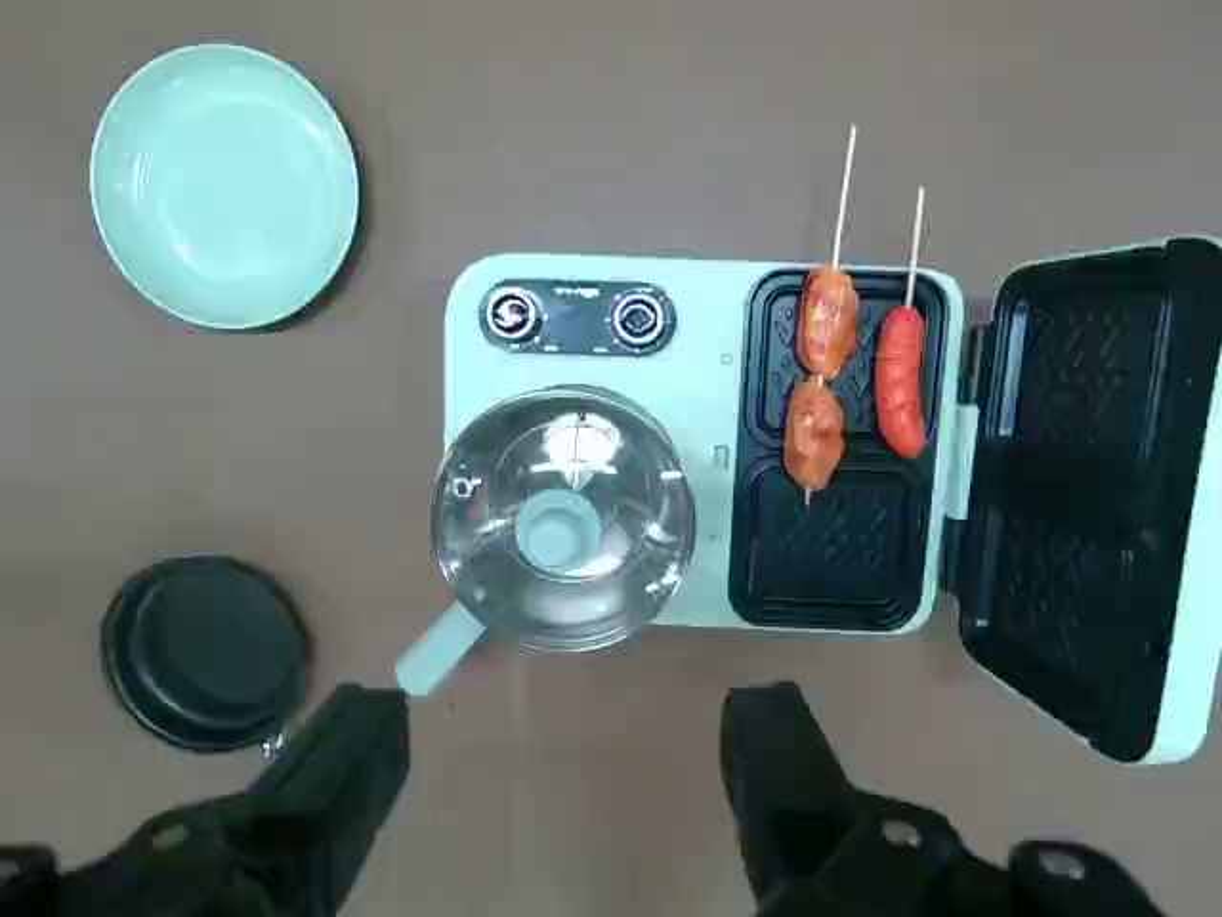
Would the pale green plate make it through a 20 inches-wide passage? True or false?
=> True.
